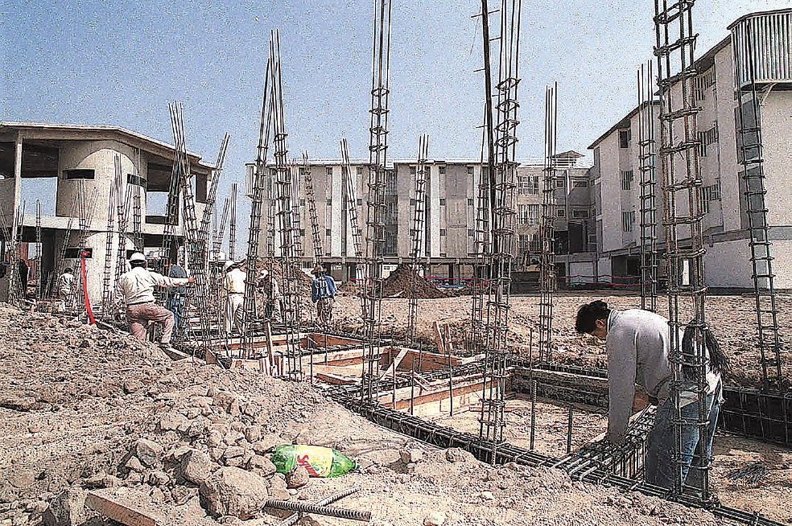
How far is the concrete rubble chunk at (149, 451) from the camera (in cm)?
279.1
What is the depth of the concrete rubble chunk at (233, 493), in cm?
238.3
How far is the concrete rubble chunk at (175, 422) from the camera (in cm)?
328.9
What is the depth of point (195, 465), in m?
2.55
